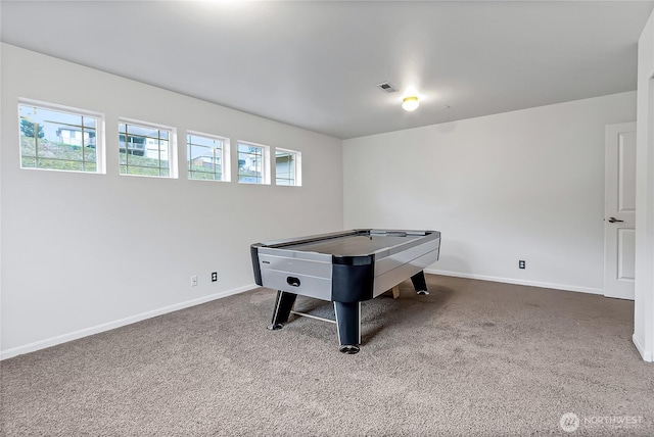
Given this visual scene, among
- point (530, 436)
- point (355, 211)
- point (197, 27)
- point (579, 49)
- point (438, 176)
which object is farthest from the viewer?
point (355, 211)

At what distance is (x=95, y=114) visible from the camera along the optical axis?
2.74 meters

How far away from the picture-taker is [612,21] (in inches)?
81.2

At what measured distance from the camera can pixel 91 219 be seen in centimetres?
265

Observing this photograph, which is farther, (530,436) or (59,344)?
(59,344)

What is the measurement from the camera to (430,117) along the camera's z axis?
4.32 m

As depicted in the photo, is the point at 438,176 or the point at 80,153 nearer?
the point at 80,153

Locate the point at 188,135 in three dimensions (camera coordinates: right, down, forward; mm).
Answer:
(-1533, -922, 3463)

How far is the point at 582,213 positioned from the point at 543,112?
51.4 inches

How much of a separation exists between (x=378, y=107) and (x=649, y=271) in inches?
113

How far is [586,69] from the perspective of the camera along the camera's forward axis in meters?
2.80

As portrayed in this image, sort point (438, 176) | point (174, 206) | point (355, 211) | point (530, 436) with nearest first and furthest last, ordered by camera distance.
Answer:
1. point (530, 436)
2. point (174, 206)
3. point (438, 176)
4. point (355, 211)

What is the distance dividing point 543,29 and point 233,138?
314cm

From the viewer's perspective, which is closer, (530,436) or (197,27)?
(530,436)

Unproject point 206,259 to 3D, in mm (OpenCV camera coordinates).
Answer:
(-1361, 469, 3547)

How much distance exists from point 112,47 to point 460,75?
2854mm

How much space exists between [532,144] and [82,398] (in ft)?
16.2

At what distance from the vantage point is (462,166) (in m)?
4.48

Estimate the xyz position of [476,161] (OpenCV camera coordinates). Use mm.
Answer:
(2088, -791, 4363)

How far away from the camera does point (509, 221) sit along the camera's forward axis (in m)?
4.16

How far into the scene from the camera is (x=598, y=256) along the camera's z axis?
3.61m

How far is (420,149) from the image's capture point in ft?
15.9

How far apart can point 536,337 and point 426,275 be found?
224cm
